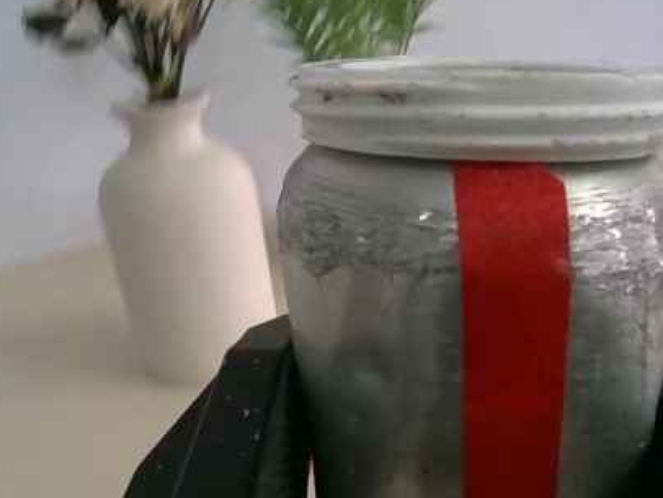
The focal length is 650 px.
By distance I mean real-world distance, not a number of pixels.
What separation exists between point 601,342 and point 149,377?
1.038 feet

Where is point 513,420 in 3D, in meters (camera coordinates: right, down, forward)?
(0.018, 0.017, 0.060)

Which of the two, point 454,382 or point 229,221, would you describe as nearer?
point 454,382

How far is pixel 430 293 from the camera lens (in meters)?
0.059

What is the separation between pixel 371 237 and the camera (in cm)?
6.2

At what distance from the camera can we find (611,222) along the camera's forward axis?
59 millimetres

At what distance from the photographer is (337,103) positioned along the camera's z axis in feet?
0.213

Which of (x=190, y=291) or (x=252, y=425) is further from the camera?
(x=190, y=291)

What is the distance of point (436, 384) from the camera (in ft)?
0.198

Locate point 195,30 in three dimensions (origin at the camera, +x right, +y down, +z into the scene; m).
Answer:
(-0.060, -0.097, 0.302)

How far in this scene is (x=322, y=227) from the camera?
0.066 meters

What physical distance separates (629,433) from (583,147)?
0.030 m

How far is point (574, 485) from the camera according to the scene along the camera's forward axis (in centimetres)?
6.3

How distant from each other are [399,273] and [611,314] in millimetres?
20

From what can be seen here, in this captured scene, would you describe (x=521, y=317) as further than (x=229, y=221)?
No

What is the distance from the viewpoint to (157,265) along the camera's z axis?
34.0 cm

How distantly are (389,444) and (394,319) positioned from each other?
0.014 m

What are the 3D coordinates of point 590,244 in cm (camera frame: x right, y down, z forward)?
(2.4, -0.1, 5.8)

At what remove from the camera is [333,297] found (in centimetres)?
6.5

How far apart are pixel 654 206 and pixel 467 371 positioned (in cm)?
2.5
